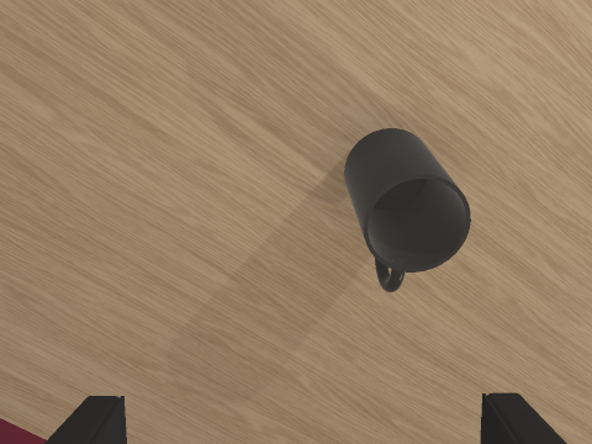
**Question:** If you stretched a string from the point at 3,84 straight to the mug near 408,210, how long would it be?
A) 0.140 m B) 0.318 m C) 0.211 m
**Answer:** B

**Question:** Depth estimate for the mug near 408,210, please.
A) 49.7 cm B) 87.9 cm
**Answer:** A

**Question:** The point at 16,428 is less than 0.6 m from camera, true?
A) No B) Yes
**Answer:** A

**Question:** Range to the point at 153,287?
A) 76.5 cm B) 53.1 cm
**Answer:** B

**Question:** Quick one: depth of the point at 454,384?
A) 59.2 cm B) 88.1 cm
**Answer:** A

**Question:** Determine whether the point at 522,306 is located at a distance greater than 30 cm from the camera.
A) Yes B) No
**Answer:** A

